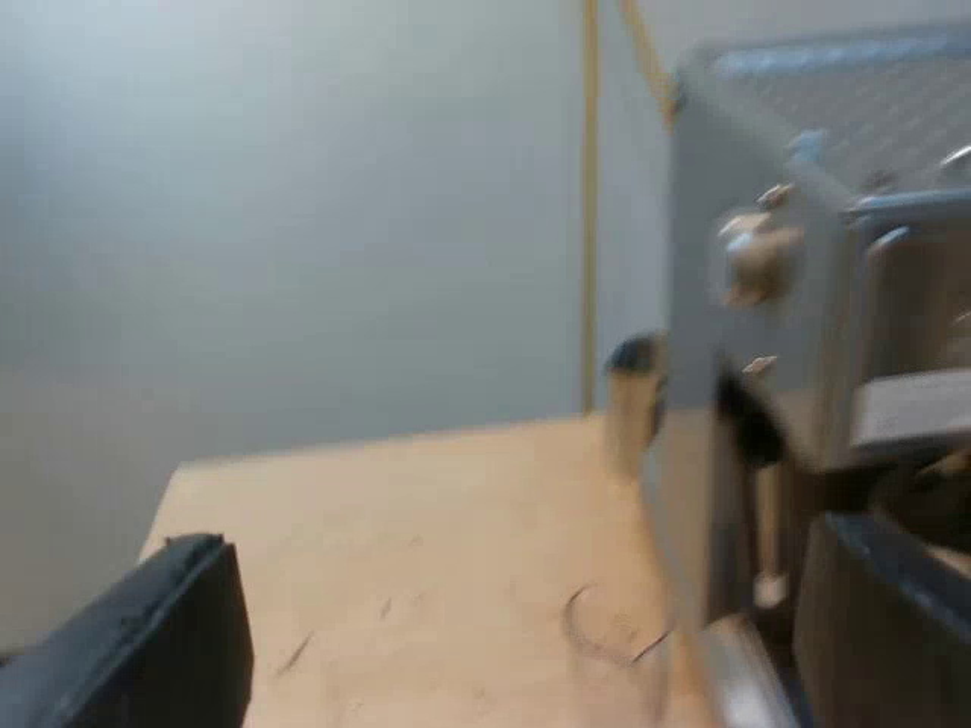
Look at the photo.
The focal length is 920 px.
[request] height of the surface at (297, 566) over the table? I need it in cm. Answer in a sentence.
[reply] Measured up from the table, the surface at (297, 566) is at 0.0 cm.
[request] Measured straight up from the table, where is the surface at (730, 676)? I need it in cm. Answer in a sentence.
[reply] Relative to the table, the height of the surface at (730, 676) is 5.3 cm.
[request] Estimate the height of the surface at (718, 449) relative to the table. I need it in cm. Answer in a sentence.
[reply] The surface at (718, 449) is 16.1 cm above the table.
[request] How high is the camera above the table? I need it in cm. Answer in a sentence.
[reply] The camera is 44.5 cm above the table.
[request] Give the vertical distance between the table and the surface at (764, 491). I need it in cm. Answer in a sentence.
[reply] Relative to the table, the height of the surface at (764, 491) is 14.7 cm.
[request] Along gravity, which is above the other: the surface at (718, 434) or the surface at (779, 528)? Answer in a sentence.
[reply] Of the surface at (718, 434) and the surface at (779, 528), the surface at (718, 434) is higher.
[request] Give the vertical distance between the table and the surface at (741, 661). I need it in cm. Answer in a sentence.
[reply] Relative to the table, the height of the surface at (741, 661) is 5.6 cm.
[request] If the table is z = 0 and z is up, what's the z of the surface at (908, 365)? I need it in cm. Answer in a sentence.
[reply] The surface at (908, 365) is 27.2 cm above the table.
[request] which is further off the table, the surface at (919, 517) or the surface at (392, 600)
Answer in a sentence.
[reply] The one that's higher is the surface at (919, 517).
